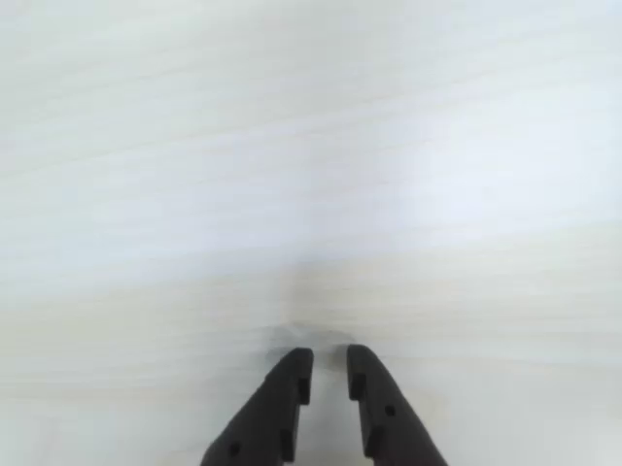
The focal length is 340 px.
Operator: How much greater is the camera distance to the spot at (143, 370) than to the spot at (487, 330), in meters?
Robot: Something like 0.020 m.
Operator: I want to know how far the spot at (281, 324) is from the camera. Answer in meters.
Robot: The spot at (281, 324) sits about 0.120 m away.
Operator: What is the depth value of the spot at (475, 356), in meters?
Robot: About 0.110 m from the camera.
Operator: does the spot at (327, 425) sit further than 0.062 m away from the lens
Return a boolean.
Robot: true
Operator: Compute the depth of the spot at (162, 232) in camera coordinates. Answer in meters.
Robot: It's 0.128 m away.
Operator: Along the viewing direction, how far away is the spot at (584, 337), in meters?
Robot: Around 0.104 m.
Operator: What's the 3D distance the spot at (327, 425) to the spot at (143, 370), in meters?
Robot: Approximately 0.071 m.
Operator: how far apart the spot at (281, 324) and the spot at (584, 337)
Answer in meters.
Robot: I get 0.096 m.
